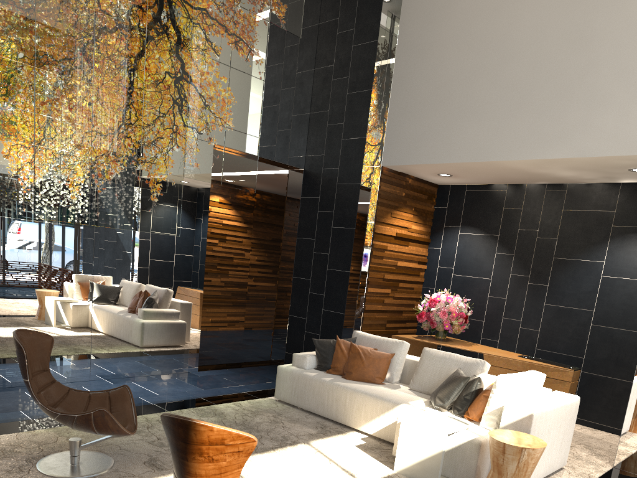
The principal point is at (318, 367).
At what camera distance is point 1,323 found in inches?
204

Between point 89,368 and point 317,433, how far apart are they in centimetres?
274

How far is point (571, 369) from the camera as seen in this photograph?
576cm

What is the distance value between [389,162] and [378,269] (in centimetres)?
131

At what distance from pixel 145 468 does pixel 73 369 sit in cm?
253

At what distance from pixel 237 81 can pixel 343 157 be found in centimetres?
197

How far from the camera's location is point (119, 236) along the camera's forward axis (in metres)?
5.83

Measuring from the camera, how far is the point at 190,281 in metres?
6.58

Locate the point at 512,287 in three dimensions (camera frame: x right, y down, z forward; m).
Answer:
(2.49, -1.04, 6.90)

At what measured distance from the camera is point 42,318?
17.9ft

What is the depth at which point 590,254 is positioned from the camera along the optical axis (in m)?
6.24

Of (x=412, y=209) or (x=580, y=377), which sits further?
(x=412, y=209)

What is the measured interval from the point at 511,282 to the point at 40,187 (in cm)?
540

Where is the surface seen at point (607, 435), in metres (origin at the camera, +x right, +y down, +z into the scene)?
(3.29, 0.77, 6.11)

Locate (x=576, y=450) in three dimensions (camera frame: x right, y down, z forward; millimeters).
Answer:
(2597, 829, 5402)

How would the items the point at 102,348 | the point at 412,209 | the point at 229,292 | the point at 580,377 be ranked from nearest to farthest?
the point at 102,348 < the point at 580,377 < the point at 412,209 < the point at 229,292

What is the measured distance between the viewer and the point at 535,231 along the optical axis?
664 cm

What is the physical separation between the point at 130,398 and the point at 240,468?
2.05m

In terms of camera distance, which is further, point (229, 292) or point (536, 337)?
point (229, 292)

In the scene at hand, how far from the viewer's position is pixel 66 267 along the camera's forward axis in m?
5.50

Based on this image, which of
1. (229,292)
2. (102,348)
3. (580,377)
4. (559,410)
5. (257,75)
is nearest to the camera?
(559,410)

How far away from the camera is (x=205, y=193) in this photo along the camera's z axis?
21.2 feet

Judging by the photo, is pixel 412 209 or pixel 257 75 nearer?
pixel 257 75
